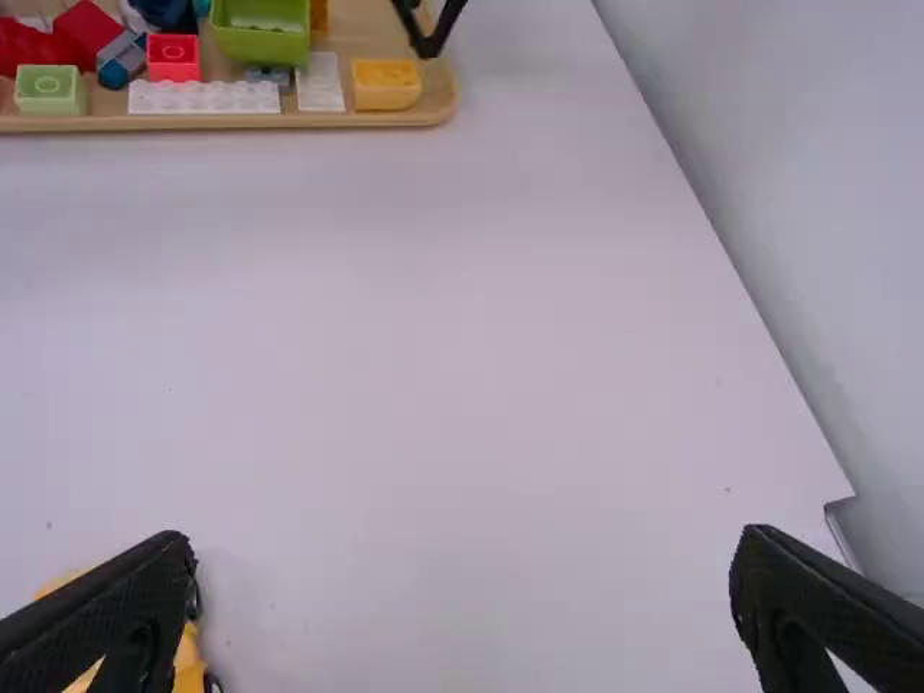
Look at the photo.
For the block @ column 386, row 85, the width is 49 mm.
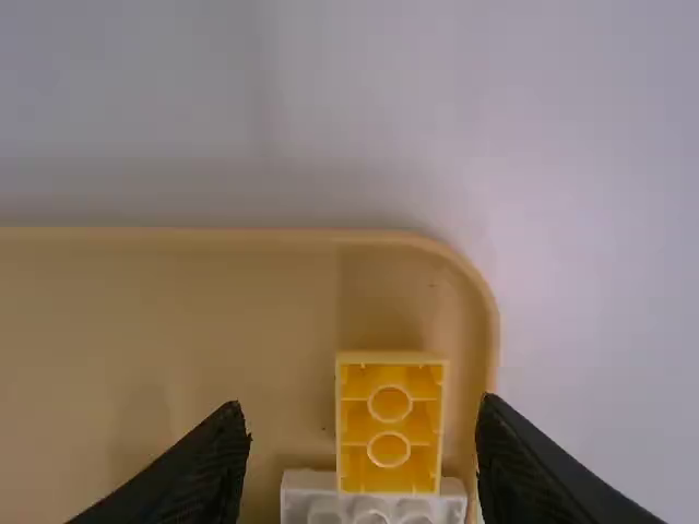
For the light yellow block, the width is 33 mm.
